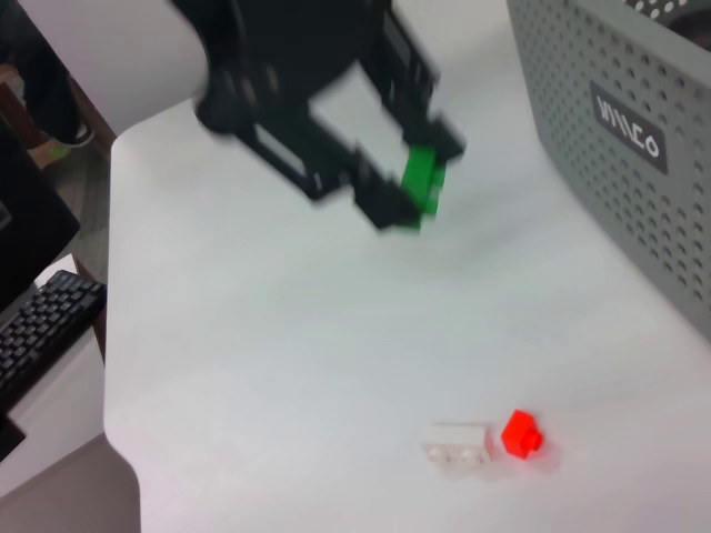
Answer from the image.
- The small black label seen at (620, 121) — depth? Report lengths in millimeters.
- 282 mm
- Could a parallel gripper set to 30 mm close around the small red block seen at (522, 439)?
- yes
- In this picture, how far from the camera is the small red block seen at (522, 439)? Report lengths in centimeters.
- 30.1 cm
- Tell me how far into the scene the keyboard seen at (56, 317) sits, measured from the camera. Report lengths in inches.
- 32.7 in
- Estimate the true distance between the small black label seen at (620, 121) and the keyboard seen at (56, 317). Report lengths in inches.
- 29.1 in
